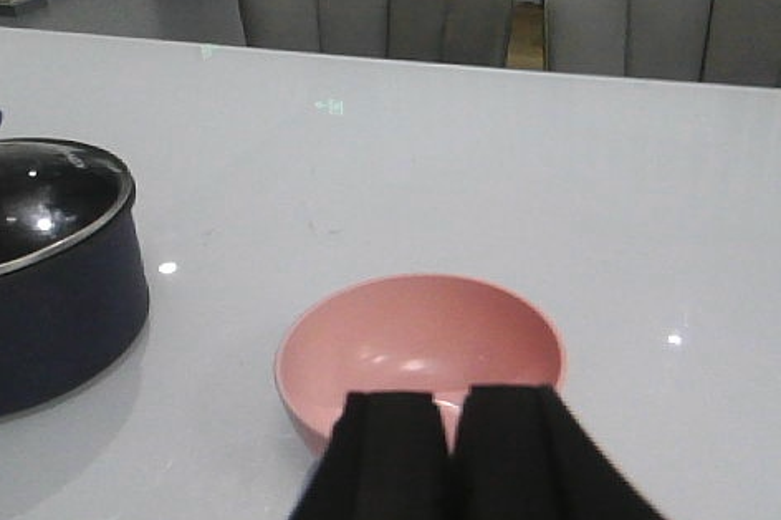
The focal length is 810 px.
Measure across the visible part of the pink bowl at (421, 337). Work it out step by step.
Physical size ≈ 13.6 cm
Edge pixels: (274, 369), (563, 351)
Size in the image = √((563 - 274)² + (369 - 351)²) = 290 px
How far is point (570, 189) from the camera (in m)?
0.658
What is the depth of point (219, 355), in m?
0.474
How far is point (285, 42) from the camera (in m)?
1.428
